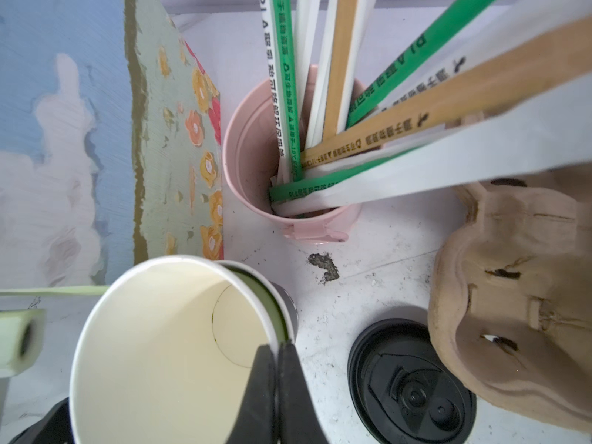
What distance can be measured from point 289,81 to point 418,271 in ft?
0.602

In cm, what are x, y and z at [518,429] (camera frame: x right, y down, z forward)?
(16.2, 14.3, 20.3)

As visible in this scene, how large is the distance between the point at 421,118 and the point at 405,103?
13 millimetres

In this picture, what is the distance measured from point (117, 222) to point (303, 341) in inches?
7.10

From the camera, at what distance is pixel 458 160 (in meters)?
0.071

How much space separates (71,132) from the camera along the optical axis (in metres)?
0.108

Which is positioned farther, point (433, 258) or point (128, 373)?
point (433, 258)

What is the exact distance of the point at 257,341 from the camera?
0.572 ft

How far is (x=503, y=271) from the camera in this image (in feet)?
0.668

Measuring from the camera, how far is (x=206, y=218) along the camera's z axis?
0.230m

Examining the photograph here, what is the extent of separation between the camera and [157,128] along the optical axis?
16.7cm

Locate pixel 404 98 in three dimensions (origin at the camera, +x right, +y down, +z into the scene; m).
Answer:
(0.045, -0.049, 0.108)

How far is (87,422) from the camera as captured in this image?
9.3 cm

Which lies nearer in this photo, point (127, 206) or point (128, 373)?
point (128, 373)

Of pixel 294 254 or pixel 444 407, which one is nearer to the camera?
pixel 444 407

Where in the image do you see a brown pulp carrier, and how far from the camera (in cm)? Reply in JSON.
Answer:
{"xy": [538, 307], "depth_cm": 19.3}

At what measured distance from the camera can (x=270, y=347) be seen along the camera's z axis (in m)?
0.088

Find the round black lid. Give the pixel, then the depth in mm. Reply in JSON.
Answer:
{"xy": [411, 384], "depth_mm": 192}

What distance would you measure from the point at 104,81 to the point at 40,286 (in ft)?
0.339
